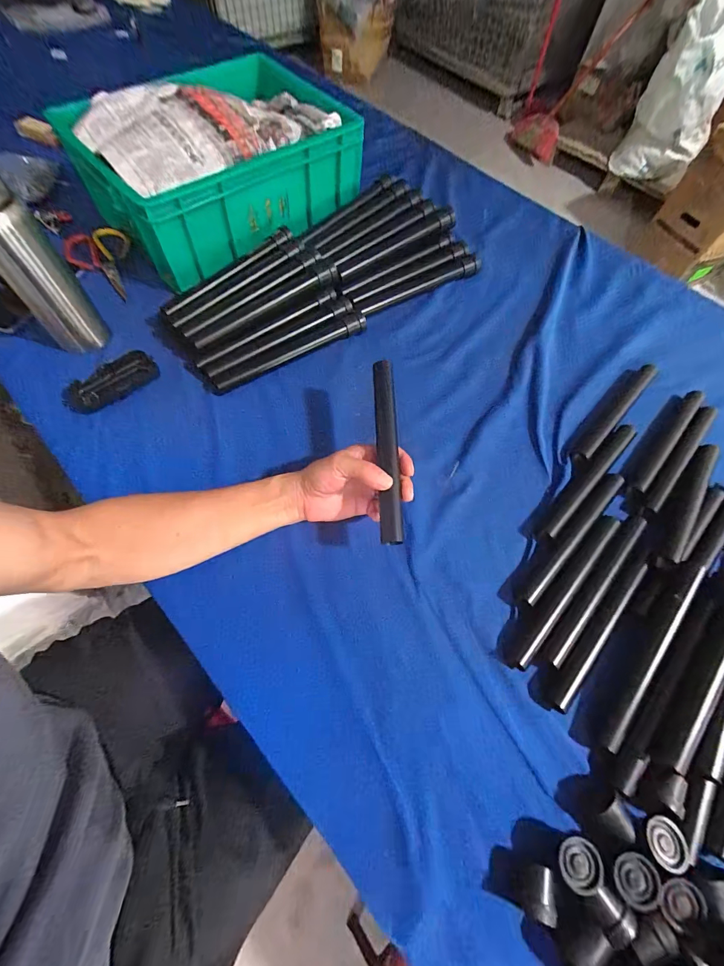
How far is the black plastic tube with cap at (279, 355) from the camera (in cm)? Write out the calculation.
Opposite edges: (208, 387), (365, 318)
True size ≈ 26.0 cm
Apparent size = √((365 − 208)² + (387 − 318)²) = 171 px
Focal length ≈ 380 px
Depth = focal length × true size / apparent size = 380 × 26.0 / 171 = 57.8 cm
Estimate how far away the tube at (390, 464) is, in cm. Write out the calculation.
Opposite edges: (382, 360), (393, 545)
True size ≈ 20.8 cm
Apparent size = √((393 − 382)² + (545 − 360)²) = 185 px
Depth = focal length × true size / apparent size = 380 × 20.8 / 185 = 42.7 cm
